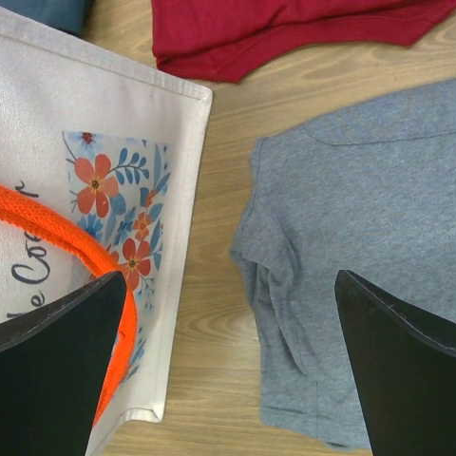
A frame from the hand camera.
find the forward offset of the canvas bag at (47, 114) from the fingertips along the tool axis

I'd say 9.6 centimetres.

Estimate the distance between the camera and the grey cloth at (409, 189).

It's 27.0 centimetres away.

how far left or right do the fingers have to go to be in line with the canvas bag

Best guess: 9.9 centimetres left.

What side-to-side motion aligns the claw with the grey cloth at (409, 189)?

About 12.8 centimetres right.

